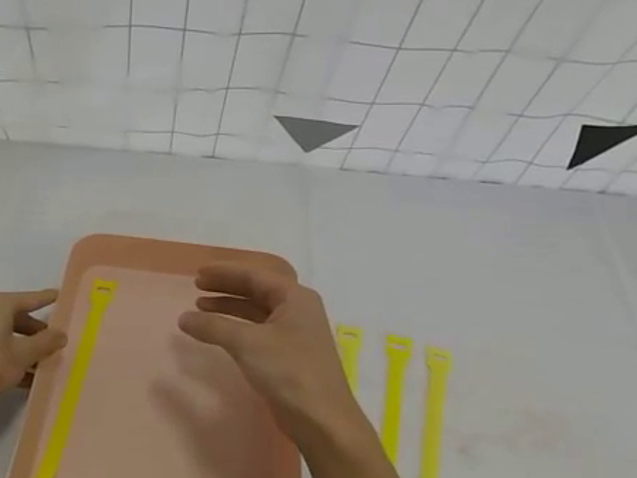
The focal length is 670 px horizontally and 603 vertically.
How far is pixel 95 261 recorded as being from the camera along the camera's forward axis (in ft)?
1.771

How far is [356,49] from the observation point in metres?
0.586

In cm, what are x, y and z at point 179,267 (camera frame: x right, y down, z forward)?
(-11.6, 2.7, 56.6)

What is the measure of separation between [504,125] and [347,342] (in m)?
0.271

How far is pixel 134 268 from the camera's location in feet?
1.818

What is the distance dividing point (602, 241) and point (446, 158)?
0.553ft

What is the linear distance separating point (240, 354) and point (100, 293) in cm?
19.8

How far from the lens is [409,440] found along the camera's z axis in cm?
52.4

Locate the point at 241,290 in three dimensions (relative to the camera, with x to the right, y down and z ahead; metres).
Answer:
(-0.048, 0.037, 0.439)

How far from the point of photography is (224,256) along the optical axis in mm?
578

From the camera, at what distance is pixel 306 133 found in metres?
0.665

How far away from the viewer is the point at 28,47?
20.83 inches

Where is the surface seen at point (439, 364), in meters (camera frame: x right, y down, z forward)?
(0.093, 0.110, 0.576)

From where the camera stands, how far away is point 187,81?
0.592 m

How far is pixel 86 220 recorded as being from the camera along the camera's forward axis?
578 mm
